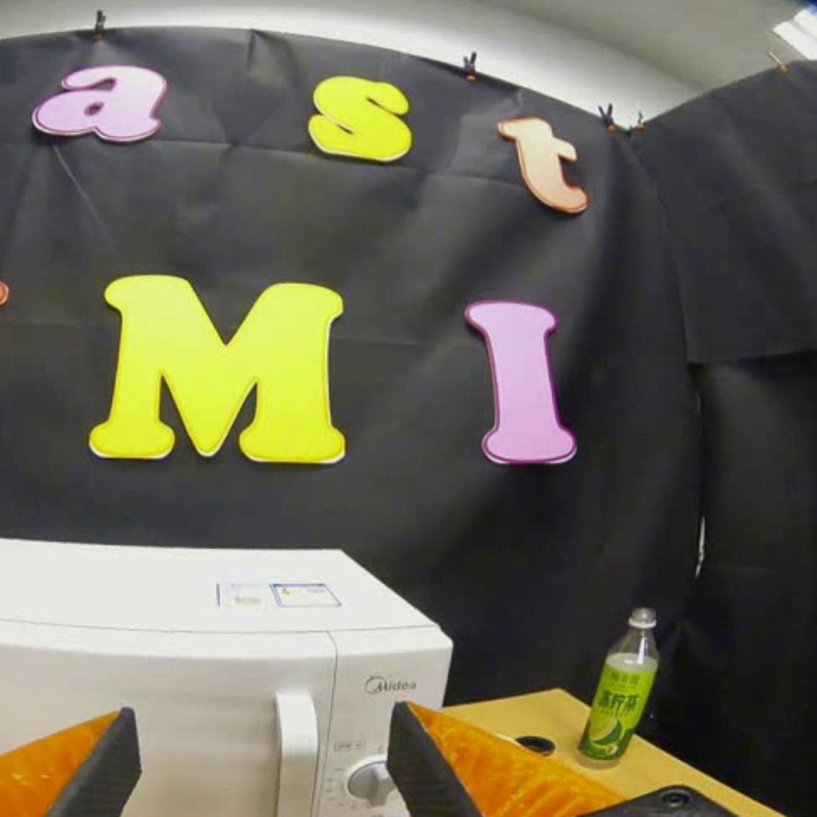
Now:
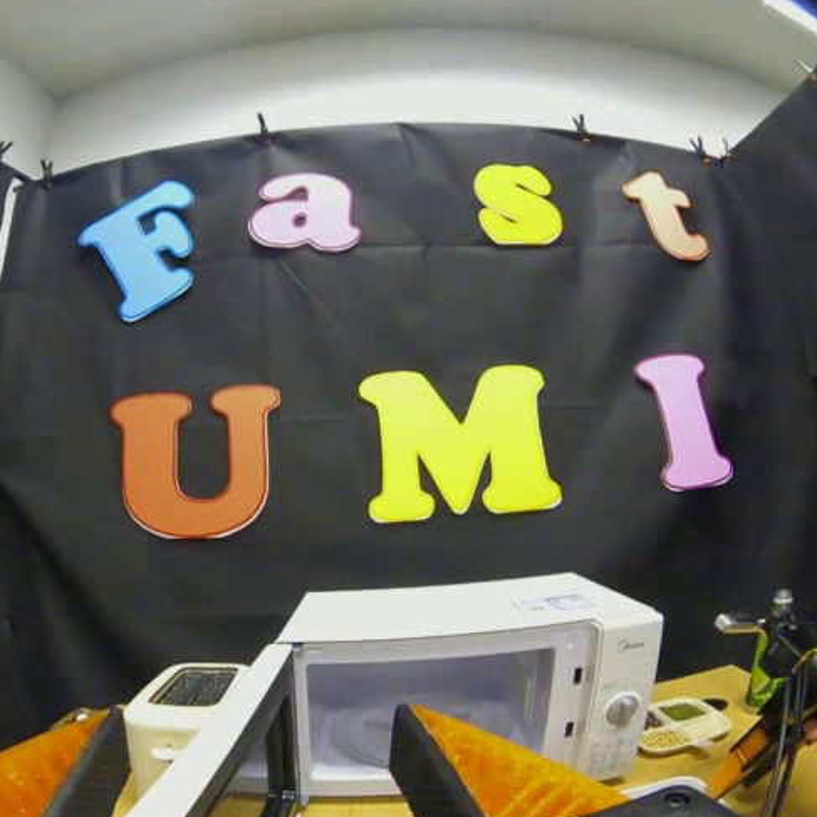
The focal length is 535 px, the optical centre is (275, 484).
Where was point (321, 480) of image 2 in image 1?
[40, 398]
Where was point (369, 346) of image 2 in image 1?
[132, 245]
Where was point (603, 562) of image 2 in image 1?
[386, 541]
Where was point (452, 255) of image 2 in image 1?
[262, 159]
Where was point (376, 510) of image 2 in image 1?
[99, 441]
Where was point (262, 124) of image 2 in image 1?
[99, 20]
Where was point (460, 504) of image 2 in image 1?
[209, 443]
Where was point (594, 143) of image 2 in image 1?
[480, 82]
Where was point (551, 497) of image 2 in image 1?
[330, 449]
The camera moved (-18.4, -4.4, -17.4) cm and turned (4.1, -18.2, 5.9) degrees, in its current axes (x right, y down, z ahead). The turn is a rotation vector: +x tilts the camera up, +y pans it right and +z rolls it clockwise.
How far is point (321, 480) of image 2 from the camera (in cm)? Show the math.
Match in image 1: (40, 398)
Lens distortion: too large to triangulate
Estimated depth ≈ 88.4 cm
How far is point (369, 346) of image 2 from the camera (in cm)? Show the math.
Match in image 1: (132, 245)
Lens distortion: too large to triangulate
Estimated depth ≈ 89.7 cm
